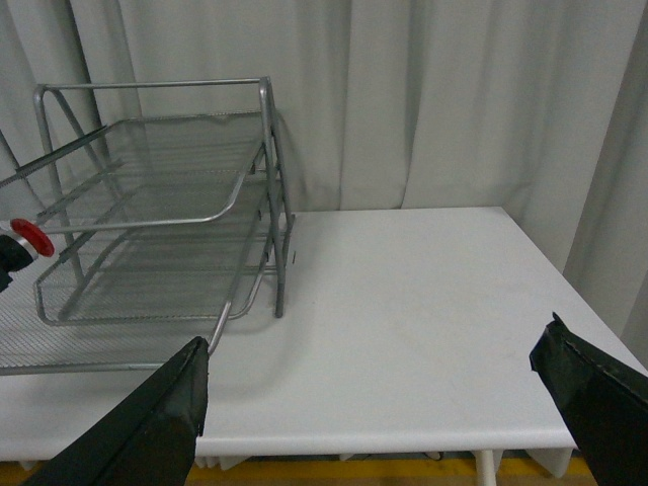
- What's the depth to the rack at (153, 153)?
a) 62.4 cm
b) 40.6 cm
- a
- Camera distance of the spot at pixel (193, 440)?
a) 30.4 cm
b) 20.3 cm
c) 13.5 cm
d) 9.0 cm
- d
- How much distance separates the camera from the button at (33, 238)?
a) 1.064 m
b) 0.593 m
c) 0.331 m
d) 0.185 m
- c
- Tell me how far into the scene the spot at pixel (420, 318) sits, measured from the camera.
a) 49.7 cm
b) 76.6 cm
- a
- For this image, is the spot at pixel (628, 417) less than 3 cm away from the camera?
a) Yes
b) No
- b
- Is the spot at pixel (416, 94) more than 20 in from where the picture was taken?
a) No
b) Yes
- b
